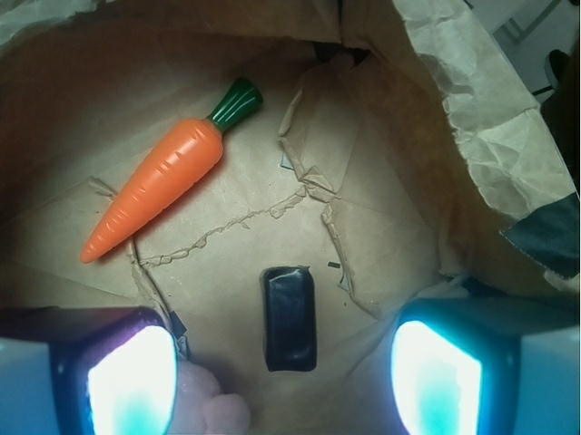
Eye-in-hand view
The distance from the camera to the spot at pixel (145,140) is 17 cm.
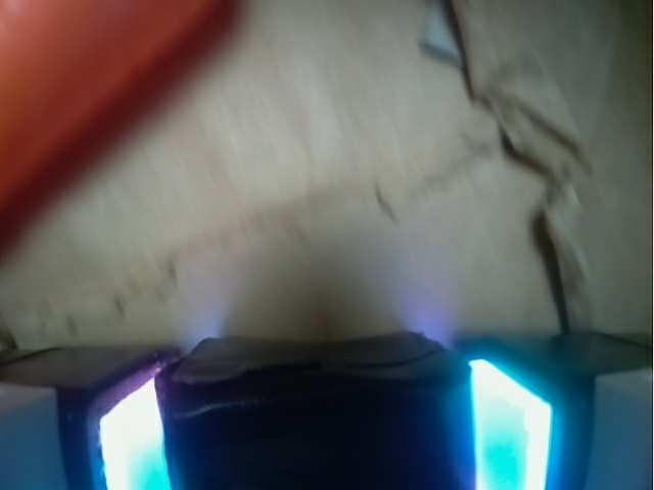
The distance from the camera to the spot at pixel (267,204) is 6 cm.
